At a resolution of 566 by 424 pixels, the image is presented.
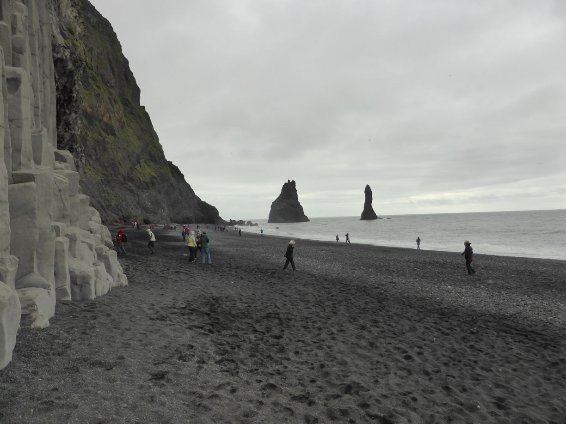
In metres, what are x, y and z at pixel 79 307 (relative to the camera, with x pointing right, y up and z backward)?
(-5.52, -2.59, -8.50)

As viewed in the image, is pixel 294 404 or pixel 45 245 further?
pixel 45 245

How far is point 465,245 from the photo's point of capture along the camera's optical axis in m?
20.7

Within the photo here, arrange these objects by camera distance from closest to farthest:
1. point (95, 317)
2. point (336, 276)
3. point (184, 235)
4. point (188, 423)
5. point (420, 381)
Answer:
point (188, 423)
point (420, 381)
point (95, 317)
point (336, 276)
point (184, 235)

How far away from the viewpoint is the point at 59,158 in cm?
1472

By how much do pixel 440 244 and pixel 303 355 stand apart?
47617 millimetres

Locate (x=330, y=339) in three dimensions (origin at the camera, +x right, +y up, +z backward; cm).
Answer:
(132, -356, -874)

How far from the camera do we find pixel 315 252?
3369cm

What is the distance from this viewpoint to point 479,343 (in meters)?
8.90

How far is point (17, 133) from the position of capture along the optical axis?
7.84m

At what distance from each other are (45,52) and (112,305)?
14.8 metres

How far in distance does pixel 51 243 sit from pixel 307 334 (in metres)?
7.17

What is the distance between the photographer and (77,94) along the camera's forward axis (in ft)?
132

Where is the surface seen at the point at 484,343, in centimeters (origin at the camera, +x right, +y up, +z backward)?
(576, -376, -895)

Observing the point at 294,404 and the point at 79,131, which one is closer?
the point at 294,404

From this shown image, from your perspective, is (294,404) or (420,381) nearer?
(294,404)

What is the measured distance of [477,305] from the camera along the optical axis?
13.3 metres

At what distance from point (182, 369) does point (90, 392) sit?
165 centimetres

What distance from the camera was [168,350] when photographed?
6844 mm

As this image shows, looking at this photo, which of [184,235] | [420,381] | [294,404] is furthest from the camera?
[184,235]

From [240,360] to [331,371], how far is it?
2.02m

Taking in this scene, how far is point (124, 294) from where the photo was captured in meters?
10.9

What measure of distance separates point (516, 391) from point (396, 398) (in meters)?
2.64
